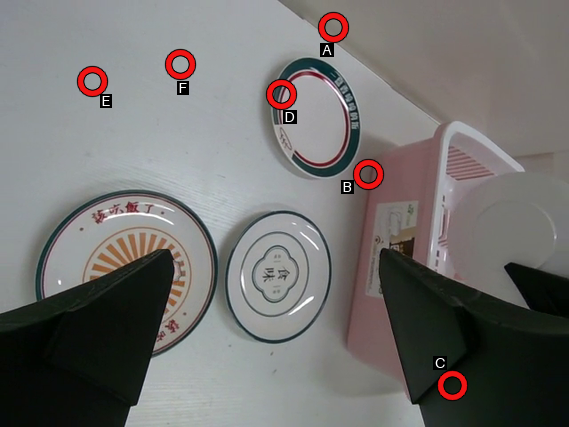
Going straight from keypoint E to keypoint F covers 100 millimetres.
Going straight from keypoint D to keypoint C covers 455 millimetres.
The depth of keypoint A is 539 millimetres.
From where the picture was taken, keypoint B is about 609 millimetres away.
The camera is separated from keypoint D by 484 millimetres.
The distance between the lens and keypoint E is 349 millimetres.
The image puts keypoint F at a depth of 404 millimetres.
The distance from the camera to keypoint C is 86 millimetres.
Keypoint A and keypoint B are 243 millimetres apart.
